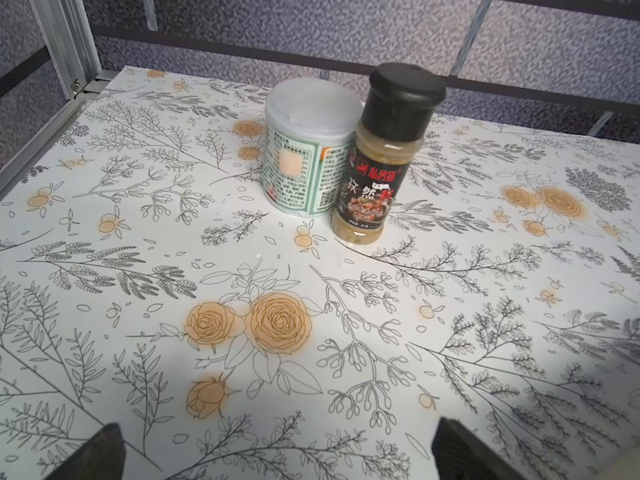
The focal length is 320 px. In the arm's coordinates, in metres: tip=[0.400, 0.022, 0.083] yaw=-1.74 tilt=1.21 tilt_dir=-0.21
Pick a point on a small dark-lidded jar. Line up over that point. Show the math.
Small dark-lidded jar: at (407, 92)
Going straight down, the gripper lands at: (265, 479)
Error right in the image: about 0.063 m
Error up in the image: about 0.137 m
Image right, in the arm's axes = (cos(yaw), sin(yaw)) = (cos(-1.74), sin(-1.74)) = (-0.168, -0.986)
Image up, in the arm's axes = (-sin(yaw), cos(yaw)) = (0.986, -0.168)
Move = error right * image right + error up * image up = 0.063 * (-0.168, -0.986) + 0.137 * (0.986, -0.168) = (0.124, -0.085) m
Target = tip + move = (0.400, 0.022) + (0.124, -0.085) = (0.524, -0.063) m
Distance to move = sqrt(0.124^2 + (-0.085)^2) = 0.150 m
Lined up before moving (within 0.02 m)? 0.150 >= 0.02, so no
